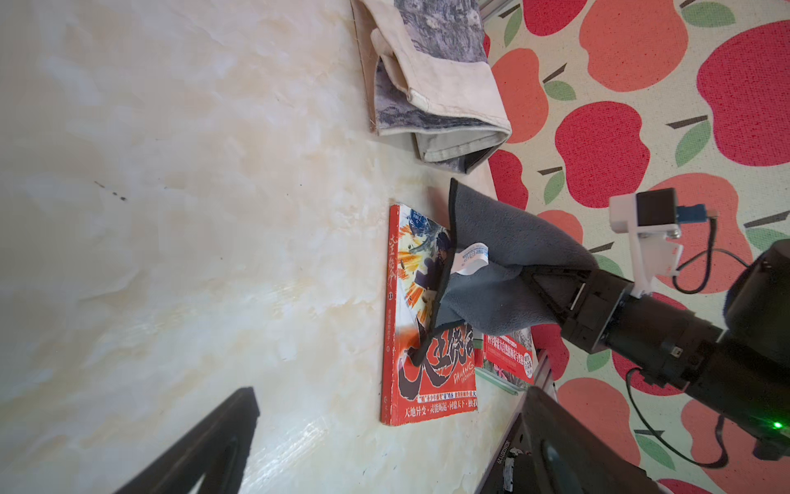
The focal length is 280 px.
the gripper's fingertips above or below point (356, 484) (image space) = above
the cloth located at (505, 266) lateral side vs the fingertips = right
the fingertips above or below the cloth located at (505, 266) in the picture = below
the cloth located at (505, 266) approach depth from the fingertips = 0.219 metres
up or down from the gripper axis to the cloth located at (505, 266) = down
